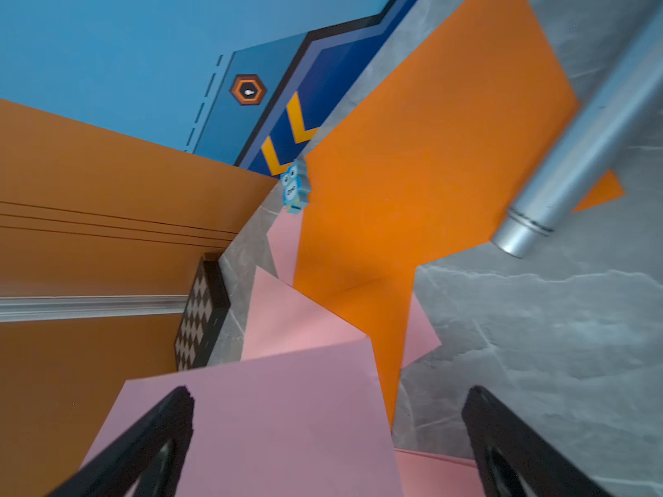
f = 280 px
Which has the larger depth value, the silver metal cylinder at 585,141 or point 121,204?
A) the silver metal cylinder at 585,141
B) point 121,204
B)
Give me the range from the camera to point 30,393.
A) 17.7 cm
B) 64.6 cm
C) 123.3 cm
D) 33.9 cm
B)
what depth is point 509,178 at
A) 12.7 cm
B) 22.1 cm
B)
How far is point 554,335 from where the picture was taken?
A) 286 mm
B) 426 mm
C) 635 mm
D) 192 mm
D)
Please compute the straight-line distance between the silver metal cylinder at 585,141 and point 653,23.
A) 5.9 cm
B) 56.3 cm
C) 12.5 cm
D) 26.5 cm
A)
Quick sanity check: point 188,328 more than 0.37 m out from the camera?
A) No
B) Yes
B)
